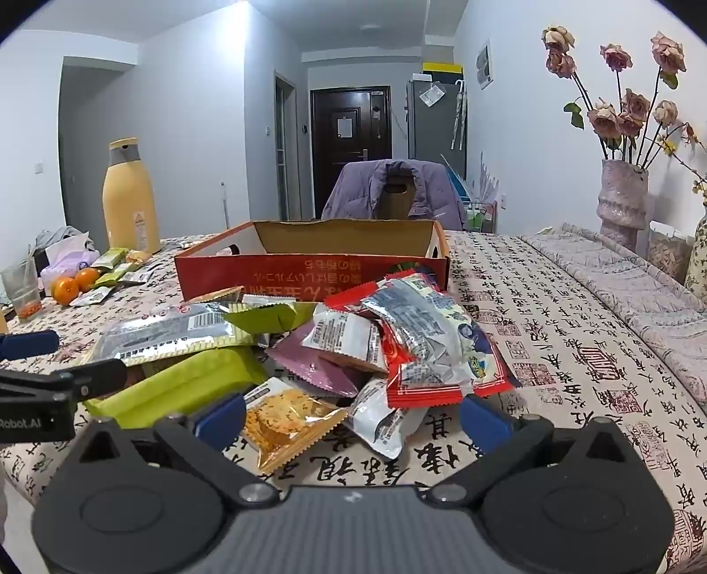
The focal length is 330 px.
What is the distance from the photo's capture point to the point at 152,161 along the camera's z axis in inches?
101.90

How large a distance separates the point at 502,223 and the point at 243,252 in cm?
180.9

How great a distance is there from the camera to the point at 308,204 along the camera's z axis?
465.7 centimetres

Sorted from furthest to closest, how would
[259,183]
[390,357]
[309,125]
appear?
[309,125], [259,183], [390,357]

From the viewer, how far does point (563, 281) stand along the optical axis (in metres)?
0.466

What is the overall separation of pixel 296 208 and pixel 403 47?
2.821m

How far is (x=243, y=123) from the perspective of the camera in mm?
2425

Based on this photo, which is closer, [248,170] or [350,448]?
[350,448]

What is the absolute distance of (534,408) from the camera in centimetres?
21.3

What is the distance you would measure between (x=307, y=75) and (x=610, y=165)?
4.896 metres

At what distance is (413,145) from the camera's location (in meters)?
2.825

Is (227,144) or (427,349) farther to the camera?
(227,144)

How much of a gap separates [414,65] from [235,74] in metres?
2.842

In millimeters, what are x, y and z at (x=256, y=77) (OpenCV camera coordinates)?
(-957, -2357, 2457)

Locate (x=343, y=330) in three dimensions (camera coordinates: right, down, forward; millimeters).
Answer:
(-8, 8, 238)

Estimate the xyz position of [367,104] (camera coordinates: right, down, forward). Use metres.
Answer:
(0.196, -3.145, 4.078)

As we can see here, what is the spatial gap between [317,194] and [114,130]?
311.5cm

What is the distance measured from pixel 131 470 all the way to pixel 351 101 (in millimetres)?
5165

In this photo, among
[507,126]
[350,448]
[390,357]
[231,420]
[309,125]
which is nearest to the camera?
[231,420]

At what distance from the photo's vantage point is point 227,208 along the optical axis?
2.784m

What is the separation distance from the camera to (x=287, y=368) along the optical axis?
23.5 centimetres

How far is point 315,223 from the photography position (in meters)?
0.547

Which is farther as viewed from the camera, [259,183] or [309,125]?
[309,125]
